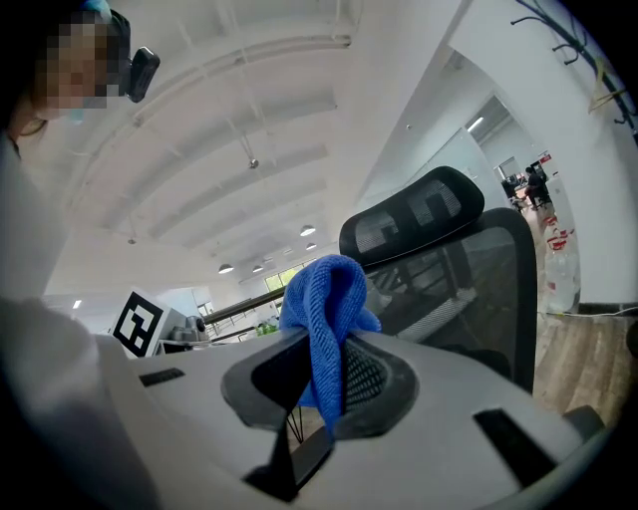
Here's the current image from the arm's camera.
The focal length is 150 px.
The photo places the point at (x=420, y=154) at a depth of 9.3 feet.
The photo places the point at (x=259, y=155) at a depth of 9.0 feet.
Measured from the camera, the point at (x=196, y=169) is 7.4 feet away.
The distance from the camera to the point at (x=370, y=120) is 5.3 feet.
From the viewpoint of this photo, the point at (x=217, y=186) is 9.8 feet away.
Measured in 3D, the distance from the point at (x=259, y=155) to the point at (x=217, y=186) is 4.2 feet.
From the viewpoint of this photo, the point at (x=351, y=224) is 1.4 feet away.
